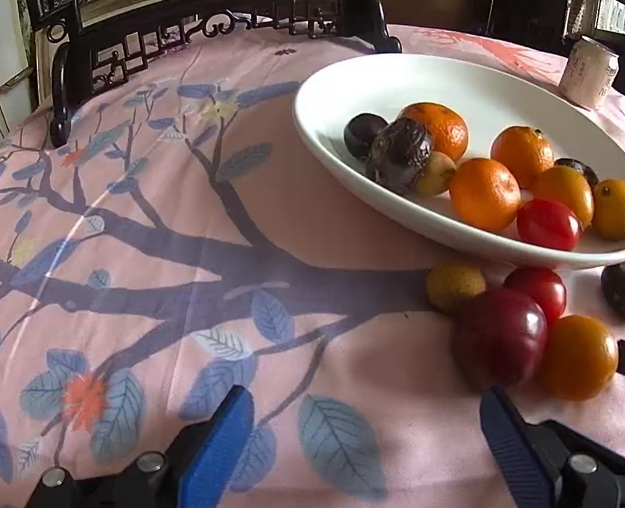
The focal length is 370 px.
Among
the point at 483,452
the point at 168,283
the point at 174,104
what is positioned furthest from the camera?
the point at 174,104

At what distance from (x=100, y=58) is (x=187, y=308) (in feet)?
1.14

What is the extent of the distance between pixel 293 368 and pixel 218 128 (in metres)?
0.20

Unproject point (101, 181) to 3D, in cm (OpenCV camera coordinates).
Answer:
(-15.6, -5.6, 23.5)

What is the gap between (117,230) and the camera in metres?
0.20

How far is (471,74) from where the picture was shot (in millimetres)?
293

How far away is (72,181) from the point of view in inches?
9.48

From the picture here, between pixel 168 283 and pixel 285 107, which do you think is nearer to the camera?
pixel 168 283

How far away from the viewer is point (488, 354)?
0.11 meters

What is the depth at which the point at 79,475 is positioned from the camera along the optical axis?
106mm

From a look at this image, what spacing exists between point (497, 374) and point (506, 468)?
0.127ft

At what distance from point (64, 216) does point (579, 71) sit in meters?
0.54

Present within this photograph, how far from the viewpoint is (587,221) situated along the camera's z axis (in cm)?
15.7

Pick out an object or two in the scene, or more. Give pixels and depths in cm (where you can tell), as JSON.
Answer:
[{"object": "dark red plum", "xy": [500, 335], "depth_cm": 11.2}, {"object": "white oval plate", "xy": [342, 153]}, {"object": "red tomato", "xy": [539, 287], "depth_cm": 13.5}, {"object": "dark carved chair", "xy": [222, 26], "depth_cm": 35.9}, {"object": "small yellow fruit", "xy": [453, 287], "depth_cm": 14.2}, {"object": "pale drink can", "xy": [590, 72], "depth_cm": 31.0}]

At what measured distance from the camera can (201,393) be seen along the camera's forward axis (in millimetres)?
133

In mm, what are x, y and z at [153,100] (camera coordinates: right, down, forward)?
(-157, -150, 311)

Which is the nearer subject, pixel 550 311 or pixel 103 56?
pixel 550 311

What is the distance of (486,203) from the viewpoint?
0.516 ft
